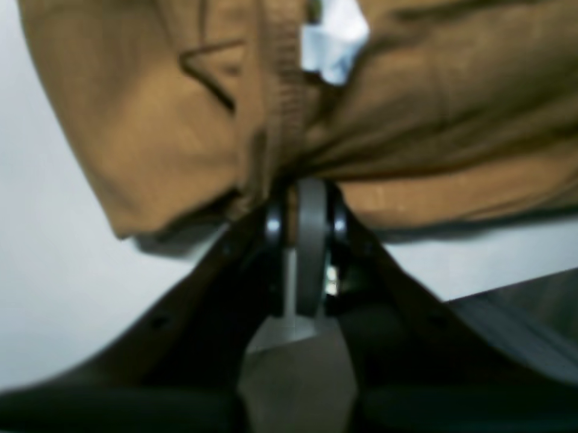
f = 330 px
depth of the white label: 10cm
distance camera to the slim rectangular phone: Slim rectangular phone not found
